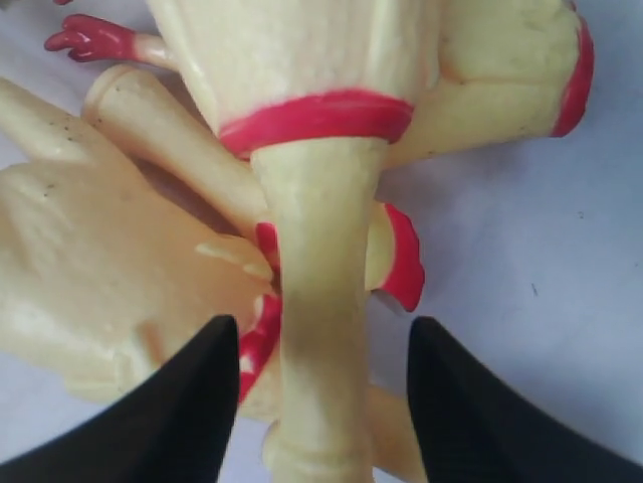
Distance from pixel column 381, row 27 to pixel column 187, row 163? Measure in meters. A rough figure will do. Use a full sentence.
distance from pixel column 187, row 163 to pixel column 381, row 27 is roughly 0.12 m
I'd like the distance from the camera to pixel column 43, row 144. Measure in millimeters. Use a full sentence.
Measured from the camera, pixel column 43, row 144 is 184 mm away.
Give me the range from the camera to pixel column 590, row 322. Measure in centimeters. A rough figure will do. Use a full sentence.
Pixel column 590, row 322 has a depth from the camera of 22 cm.
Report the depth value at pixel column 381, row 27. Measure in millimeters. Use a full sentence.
The z-distance from the camera to pixel column 381, row 27 is 120 mm.
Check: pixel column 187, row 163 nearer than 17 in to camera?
yes
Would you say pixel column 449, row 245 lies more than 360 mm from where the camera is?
no
